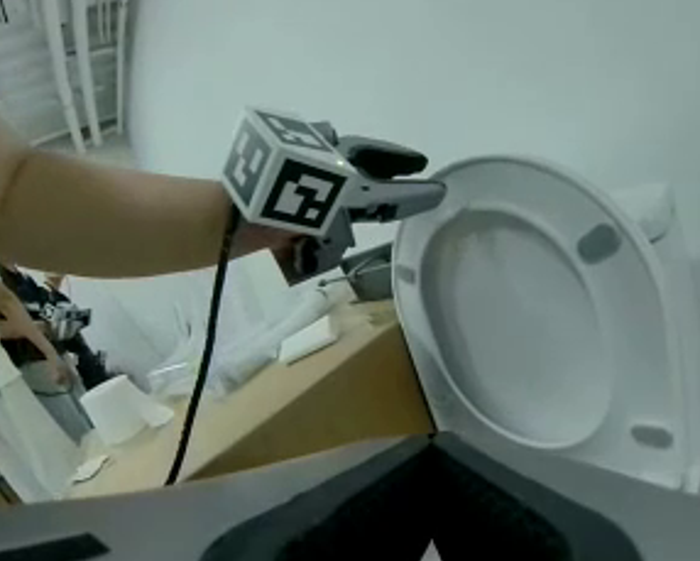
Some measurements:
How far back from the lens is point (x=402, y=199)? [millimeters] 338 mm
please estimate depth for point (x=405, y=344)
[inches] 22.1 in
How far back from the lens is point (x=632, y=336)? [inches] 10.8 in
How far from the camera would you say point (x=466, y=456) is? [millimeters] 90 mm
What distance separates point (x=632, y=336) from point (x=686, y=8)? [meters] 0.390 m
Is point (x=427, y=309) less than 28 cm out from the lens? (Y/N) N
